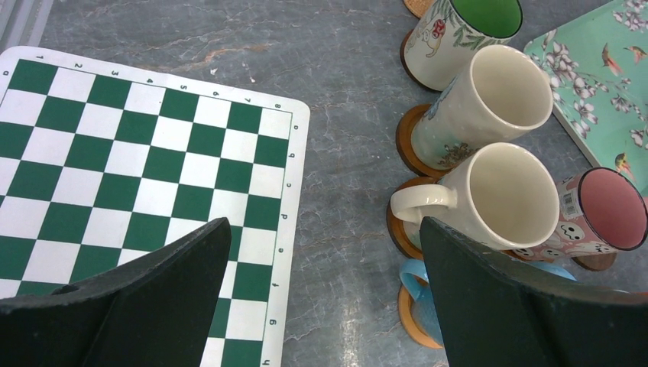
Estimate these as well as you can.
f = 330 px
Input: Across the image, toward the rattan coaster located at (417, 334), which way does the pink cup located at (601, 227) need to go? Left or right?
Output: left
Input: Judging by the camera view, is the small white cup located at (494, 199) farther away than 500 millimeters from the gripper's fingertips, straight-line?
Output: Nope.
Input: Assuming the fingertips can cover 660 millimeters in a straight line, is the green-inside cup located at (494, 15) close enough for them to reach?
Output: Yep.
